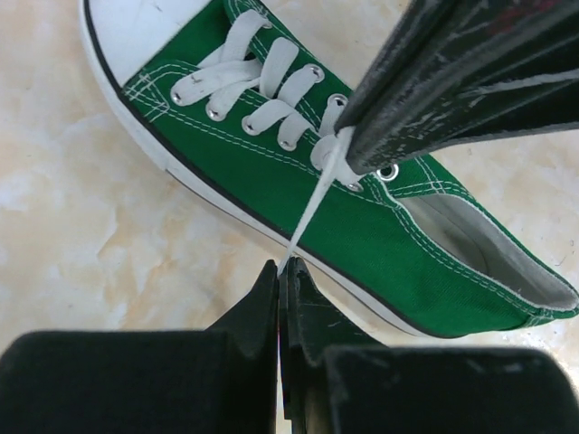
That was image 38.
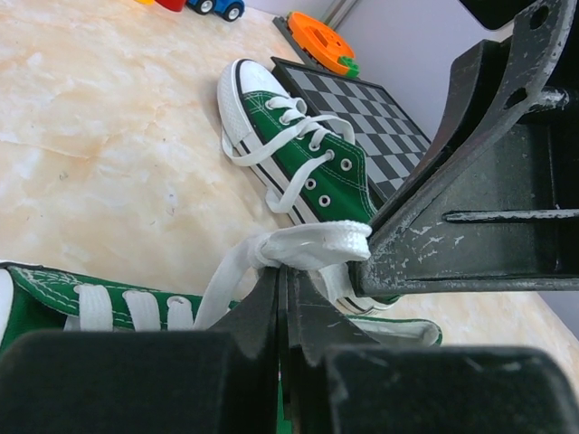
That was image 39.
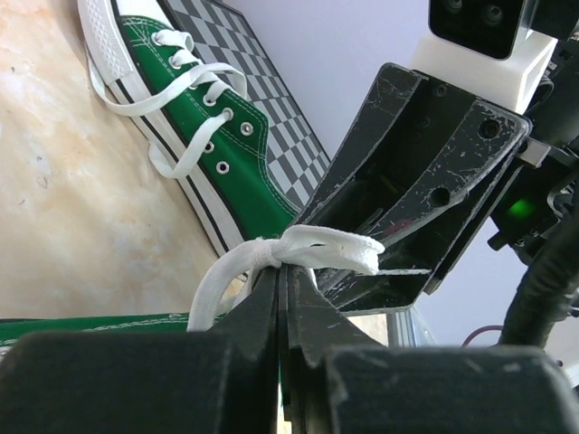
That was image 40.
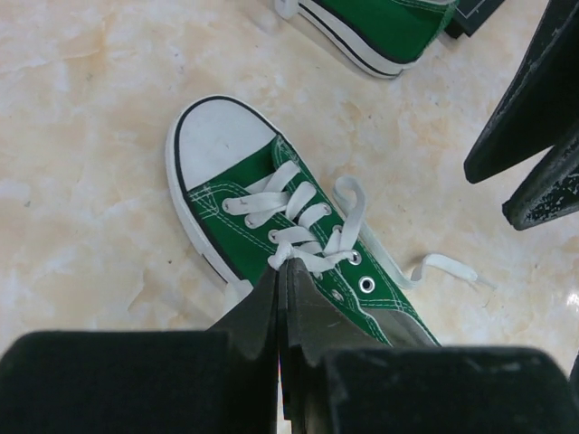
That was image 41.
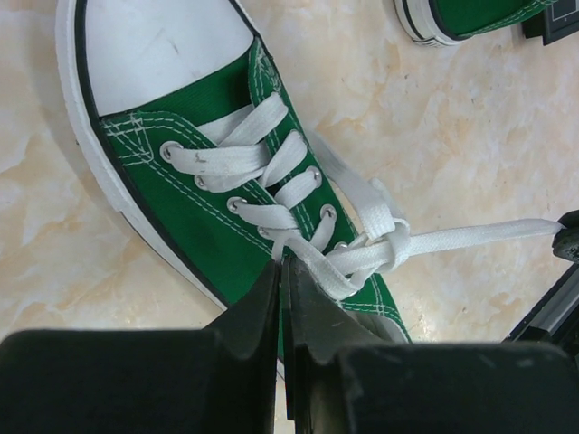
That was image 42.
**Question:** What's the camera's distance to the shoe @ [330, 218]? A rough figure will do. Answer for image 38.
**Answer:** Roughly 18 cm from the viewpoint.

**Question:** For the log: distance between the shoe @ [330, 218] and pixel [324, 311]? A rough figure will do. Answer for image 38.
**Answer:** About 9 cm, straight-line.

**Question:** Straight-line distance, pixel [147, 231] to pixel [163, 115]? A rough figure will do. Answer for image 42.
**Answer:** 5 cm

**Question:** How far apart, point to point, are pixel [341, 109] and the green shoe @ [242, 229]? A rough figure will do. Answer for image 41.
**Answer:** Just about 15 cm.

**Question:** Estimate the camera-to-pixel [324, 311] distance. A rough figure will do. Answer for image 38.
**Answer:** It's 10 cm away.

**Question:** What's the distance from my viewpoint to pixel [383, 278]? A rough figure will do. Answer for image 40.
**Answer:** About 19 cm.

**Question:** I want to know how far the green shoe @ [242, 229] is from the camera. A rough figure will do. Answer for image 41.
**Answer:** Estimated at 24 cm.

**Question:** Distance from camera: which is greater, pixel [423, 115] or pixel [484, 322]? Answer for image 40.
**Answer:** Pixel [484, 322] is more distant.

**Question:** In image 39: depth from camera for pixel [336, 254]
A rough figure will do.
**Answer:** 11 cm.

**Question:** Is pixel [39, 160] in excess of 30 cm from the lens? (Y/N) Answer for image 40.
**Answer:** N

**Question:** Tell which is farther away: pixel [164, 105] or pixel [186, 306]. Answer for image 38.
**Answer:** Pixel [186, 306] is the more distant one.

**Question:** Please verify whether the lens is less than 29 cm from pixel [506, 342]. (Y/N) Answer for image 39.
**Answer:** N

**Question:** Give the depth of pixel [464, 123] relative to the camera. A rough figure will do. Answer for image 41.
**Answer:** It's roughly 36 cm from the lens.

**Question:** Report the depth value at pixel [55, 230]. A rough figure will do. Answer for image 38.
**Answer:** The camera is 19 cm from pixel [55, 230].

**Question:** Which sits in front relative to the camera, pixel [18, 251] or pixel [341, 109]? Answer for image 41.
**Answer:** That's pixel [18, 251].

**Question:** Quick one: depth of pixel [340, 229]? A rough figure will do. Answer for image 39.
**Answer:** Looks like 11 cm.

